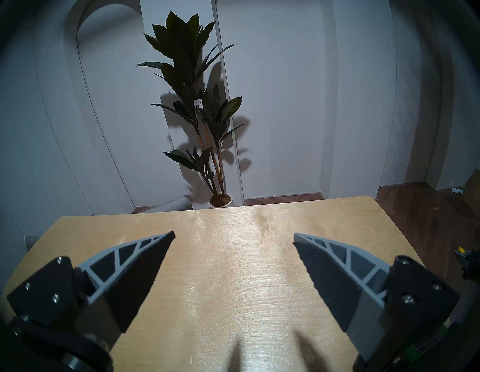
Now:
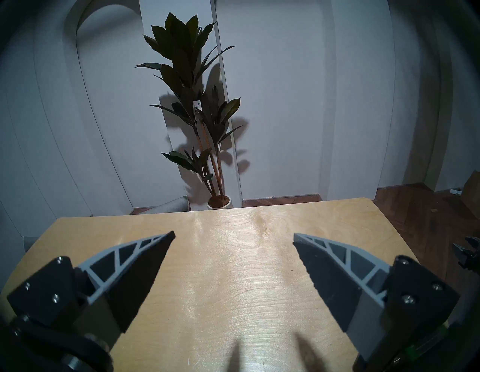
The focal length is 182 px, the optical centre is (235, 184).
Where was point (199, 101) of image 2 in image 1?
[200, 100]
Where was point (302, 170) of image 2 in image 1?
[303, 168]
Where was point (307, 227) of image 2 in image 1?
[309, 226]
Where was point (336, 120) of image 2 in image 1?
[338, 119]
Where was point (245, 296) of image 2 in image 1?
[247, 294]
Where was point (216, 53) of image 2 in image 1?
[217, 51]
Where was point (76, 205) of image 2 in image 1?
[78, 204]
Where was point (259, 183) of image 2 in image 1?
[260, 182]
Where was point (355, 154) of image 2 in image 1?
[357, 152]
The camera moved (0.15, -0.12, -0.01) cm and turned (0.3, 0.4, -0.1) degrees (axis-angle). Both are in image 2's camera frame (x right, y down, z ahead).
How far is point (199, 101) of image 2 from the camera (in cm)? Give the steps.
In image 1: (200, 100)
Lens distortion: small
With the camera's turn undone = (200, 100) rotated by (-0.3, -0.4, 0.1) degrees = (199, 101)
Parallax in x = 199 - 199 = 0 px, too small to triangulate
Estimated depth ≈ 116.0 cm
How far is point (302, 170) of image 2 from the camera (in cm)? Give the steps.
In image 1: (303, 168)
Lens distortion: small
With the camera's turn undone = (303, 168) rotated by (-0.3, -0.4, 0.1) degrees = (302, 169)
Parallax in y = 169 - 170 = -1 px, too small to triangulate
Estimated depth ≈ 172.2 cm
